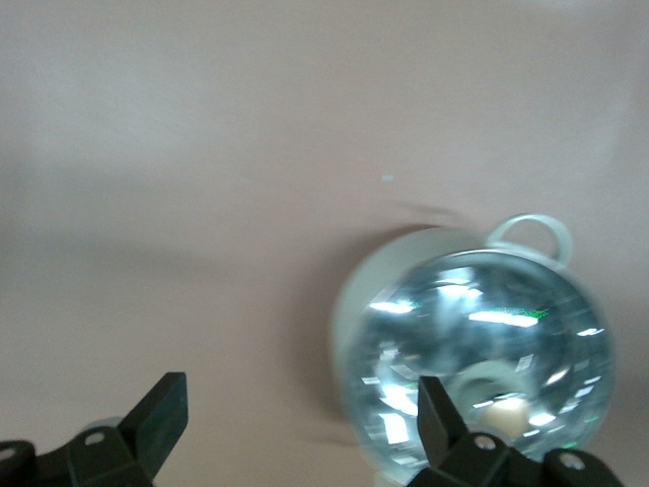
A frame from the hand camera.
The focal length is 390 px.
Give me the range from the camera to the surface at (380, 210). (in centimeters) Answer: Roughly 45.6 cm.
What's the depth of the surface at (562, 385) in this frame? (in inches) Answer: Somewhere near 14.8 in.
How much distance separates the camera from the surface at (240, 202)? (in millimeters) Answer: Somewhere near 451 mm.
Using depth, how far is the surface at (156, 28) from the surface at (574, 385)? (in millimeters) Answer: Just about 558 mm.
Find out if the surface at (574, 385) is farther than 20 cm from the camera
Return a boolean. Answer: true
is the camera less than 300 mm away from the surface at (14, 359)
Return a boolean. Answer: false
